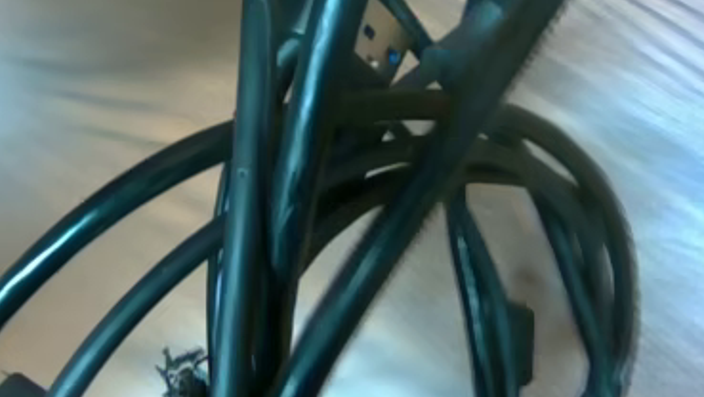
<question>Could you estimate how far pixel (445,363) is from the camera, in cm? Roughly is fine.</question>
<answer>19</answer>
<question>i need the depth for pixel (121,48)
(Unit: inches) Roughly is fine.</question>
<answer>9</answer>
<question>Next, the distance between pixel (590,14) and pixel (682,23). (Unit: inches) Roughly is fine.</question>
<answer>1</answer>
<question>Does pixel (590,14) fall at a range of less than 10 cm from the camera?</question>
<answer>No</answer>
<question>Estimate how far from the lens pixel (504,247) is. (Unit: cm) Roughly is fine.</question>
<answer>19</answer>
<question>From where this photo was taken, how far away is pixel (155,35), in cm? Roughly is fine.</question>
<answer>23</answer>
